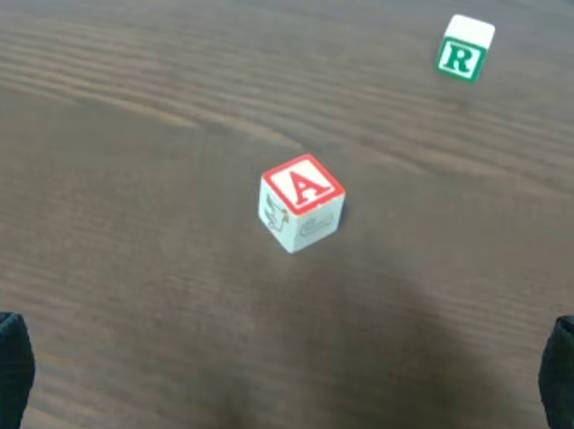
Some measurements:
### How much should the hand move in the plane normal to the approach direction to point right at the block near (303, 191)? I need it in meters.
right by 0.010 meters, down by 0.062 meters

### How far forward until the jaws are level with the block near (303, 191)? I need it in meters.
about 0.155 meters

